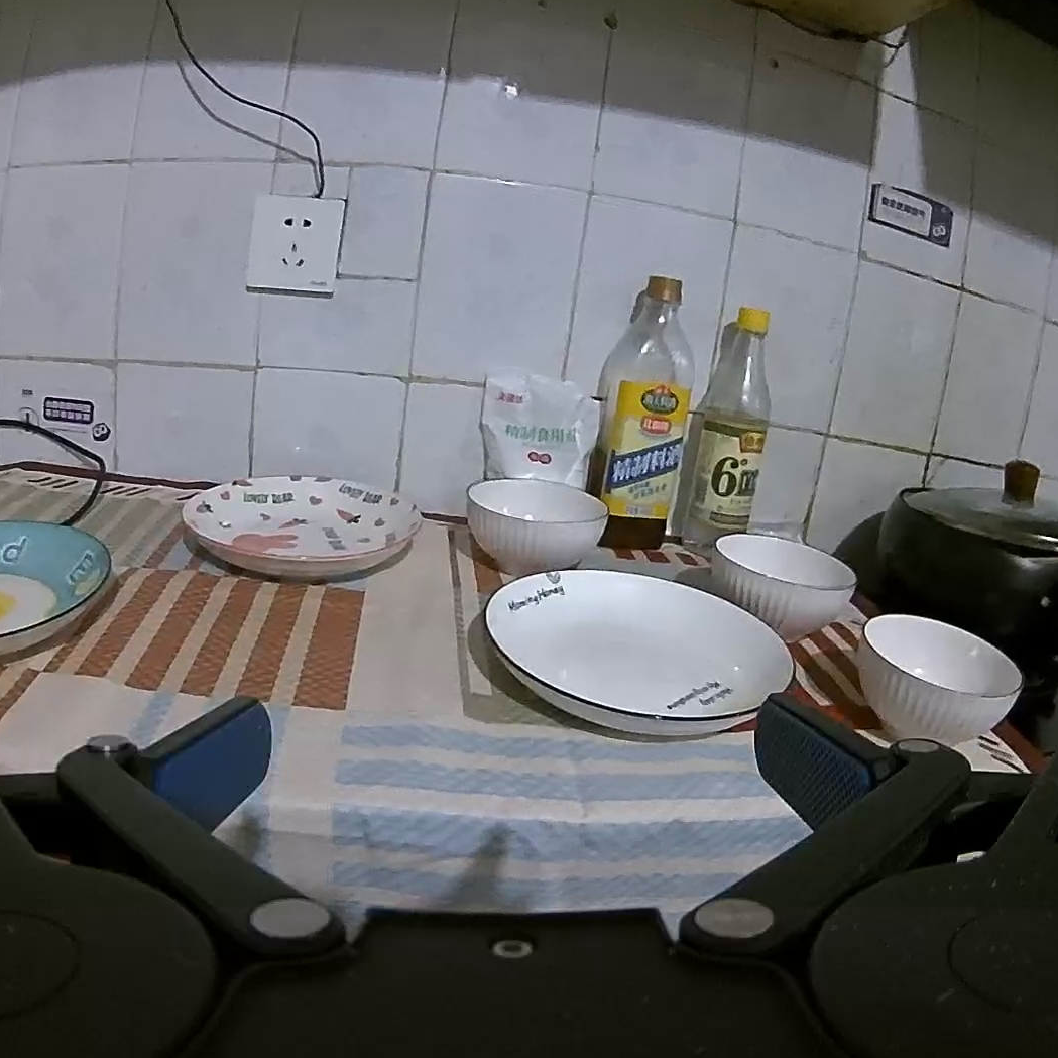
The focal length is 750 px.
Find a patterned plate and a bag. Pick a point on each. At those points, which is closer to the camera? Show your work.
Patterned plate: at (295, 527), depth ≈ 64.6 cm
Bag: at (541, 423), depth ≈ 72.9 cm
Depths: 64.6 < 72.9
Answer: patterned plate
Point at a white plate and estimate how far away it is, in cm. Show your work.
Pixel: (641, 655)
Opposite edges: (486, 623), (788, 684)
Size in the image = √((788 − 486)² + (684 − 623)²) = 308 px
Physical size ≈ 19.8 cm
Depth = focal length × physical size / size in the image = 750 × 19.8 / 308 = 48.2 cm
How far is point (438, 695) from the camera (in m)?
0.437
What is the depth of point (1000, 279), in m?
0.737
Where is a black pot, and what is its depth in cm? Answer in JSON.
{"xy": [1012, 568], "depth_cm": 55.6}
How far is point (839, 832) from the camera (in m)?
0.069
